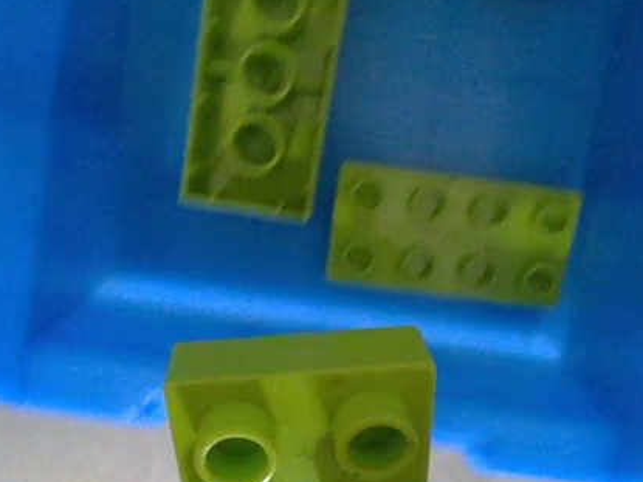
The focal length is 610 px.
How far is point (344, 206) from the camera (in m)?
0.16
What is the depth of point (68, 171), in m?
0.14
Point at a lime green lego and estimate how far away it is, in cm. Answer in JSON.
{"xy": [301, 431], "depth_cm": 7.3}
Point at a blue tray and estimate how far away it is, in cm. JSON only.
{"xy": [11, 256], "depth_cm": 12.1}
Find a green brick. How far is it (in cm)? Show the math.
Pixel: (273, 13)
Opposite edges: (197, 74), (330, 90)
Apparent span = √((330 − 197)² + (90 − 74)²) = 134 px
Physical span ≈ 3.1 cm
Distance from the camera = focal length × physical span ÷ apparent span = 610 × 3.1 ÷ 134 = 14.1 cm
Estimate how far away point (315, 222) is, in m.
0.17
